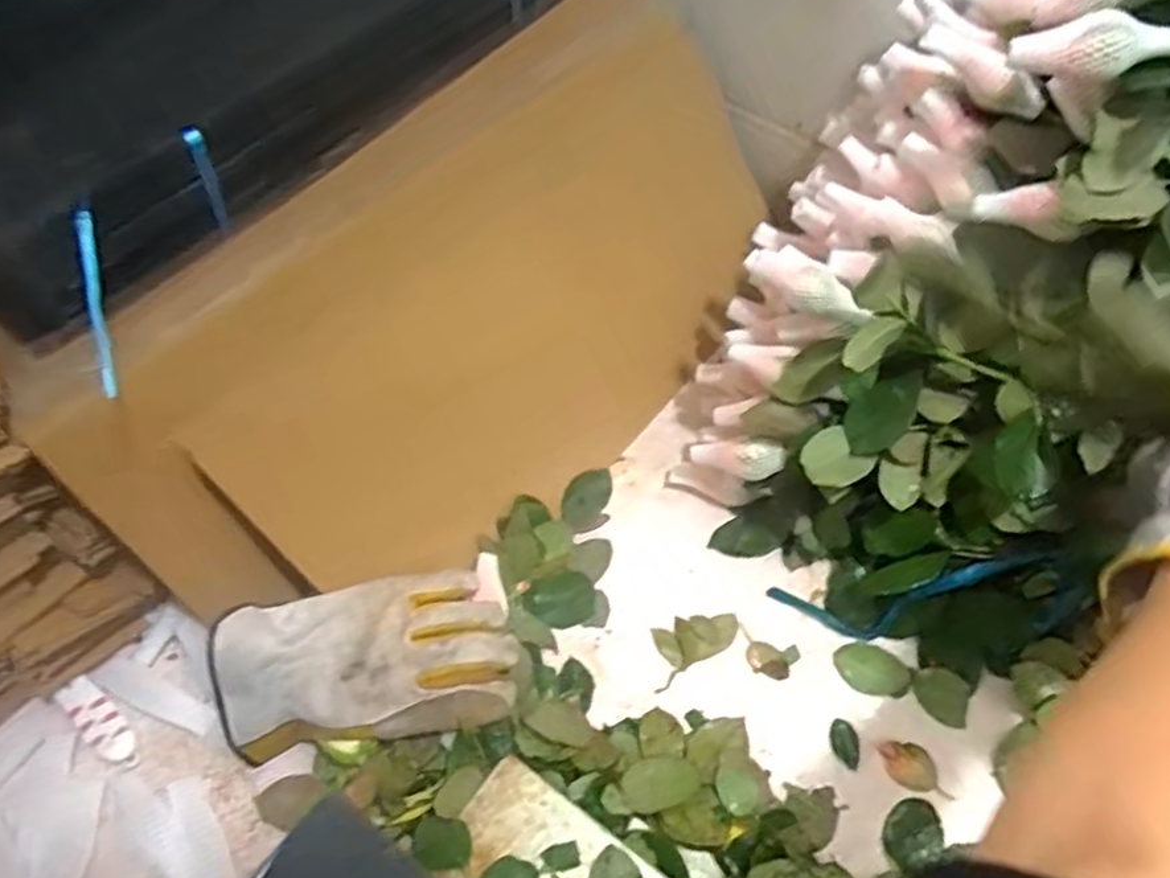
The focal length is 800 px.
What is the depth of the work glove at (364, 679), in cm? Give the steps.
Opposite edges: (213, 691), (515, 637)
True size ≈ 21.1 cm
Size in the image = √((515 - 213)² + (691 - 637)²) = 307 px
Depth = focal length × true size / size in the image = 800 × 21.1 / 307 = 55.0 cm
